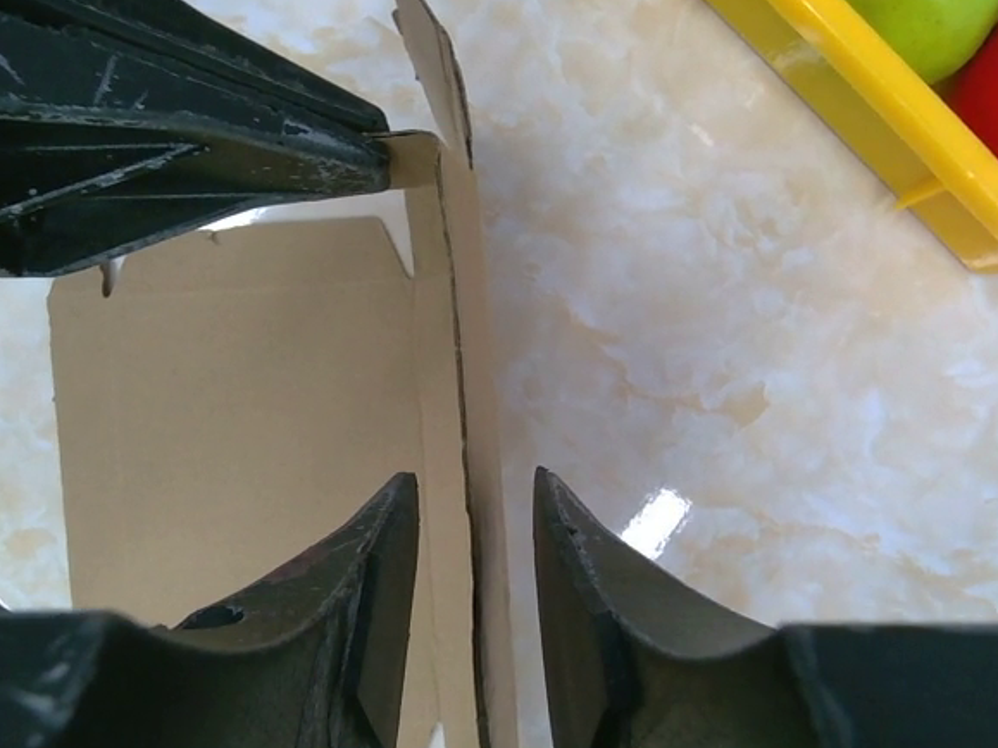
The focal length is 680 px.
Prompt: Pushing it toward the image centre, which direction does the red apple located at (997,99) go: right or left?
Response: left

Prompt: With 12 o'clock as straight ahead, which is closer to the direction of the green apple located at (935,18) for a viewer in front of the camera looking back at it: 9 o'clock or 3 o'clock?
Response: 9 o'clock

Prompt: Were the green apple located at (935,18) moved across to the gripper's other side, would it appear right of the gripper in the image?
Response: no

